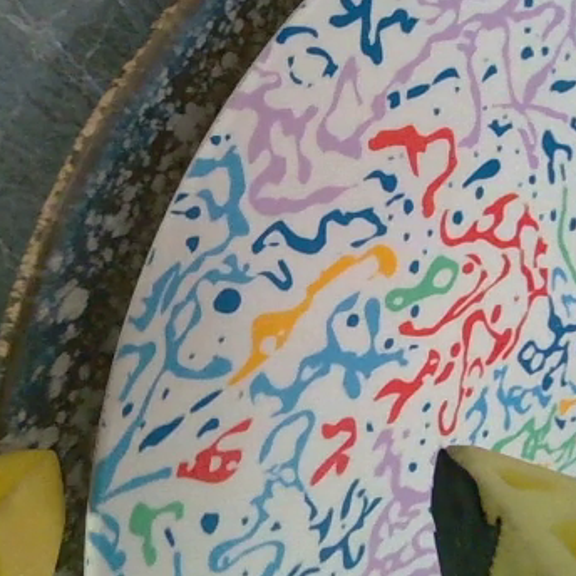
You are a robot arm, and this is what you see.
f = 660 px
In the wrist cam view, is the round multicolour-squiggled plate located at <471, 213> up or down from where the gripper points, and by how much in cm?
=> up by 1.5
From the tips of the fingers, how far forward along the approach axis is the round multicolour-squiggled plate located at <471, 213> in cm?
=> 6.2
